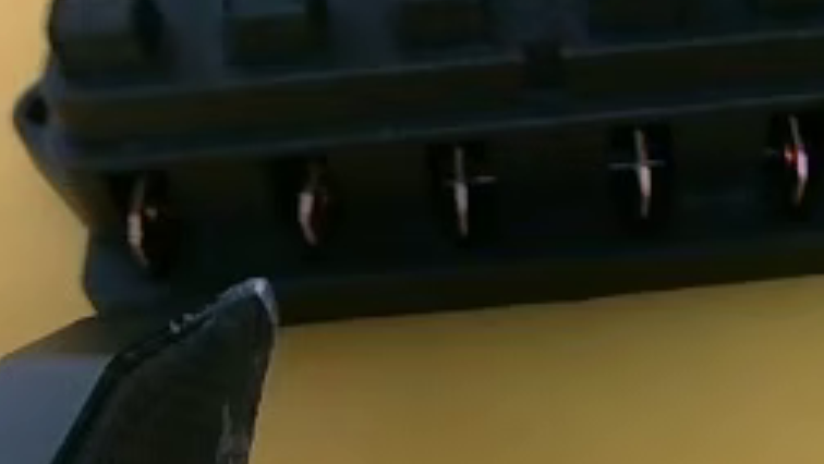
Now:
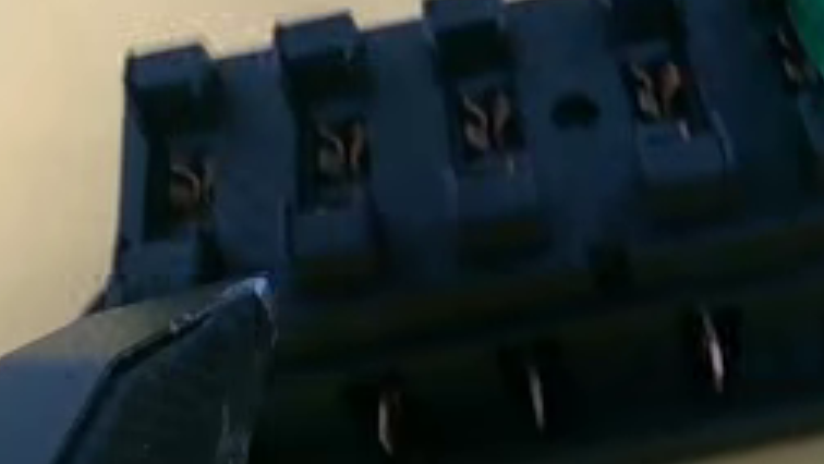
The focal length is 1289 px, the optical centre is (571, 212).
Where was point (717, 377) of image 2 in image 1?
[644, 199]
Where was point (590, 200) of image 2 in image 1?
[535, 3]
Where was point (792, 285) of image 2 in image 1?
[726, 107]
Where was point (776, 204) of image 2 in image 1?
[718, 23]
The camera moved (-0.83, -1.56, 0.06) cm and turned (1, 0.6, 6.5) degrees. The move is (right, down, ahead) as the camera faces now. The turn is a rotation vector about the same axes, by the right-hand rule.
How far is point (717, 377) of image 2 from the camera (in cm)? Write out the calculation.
Same point in image 1: (644, 199)
Lens distortion: small
With the camera's turn undone = (644, 199) rotated by (-1, -0.6, -6.5) degrees = (630, 214)
Parallax in y = 214 - 377 = -163 px
Pixels from centre = 214 - 212 = 2 px
Depth = (focal length × move down - pixels from centre × move ahead) / parallax = (1289 × (-1.56) - 2 × 0.06) / (-163) = (-2010.84 - 0.12) / (-163) = -2010.96 / (-163) = 12.3 cm
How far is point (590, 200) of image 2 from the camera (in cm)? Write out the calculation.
Same point in image 1: (535, 3)
Lens distortion: small
With the camera's turn undone = (535, 3) rotated by (-1, -0.6, -6.5) degrees = (500, 32)
Parallax in y = 32 - 200 = -168 px
Pixels from centre = 32 - 212 = -180 px
Depth = (focal length × move down - pixels from centre × move ahead) / parallax = (1289 × (-1.56) - (-180) × 0.06) / (-168) = (-2010.84 - (-10.8)) / (-168) = -2000.04 / (-168) = 11.9 cm
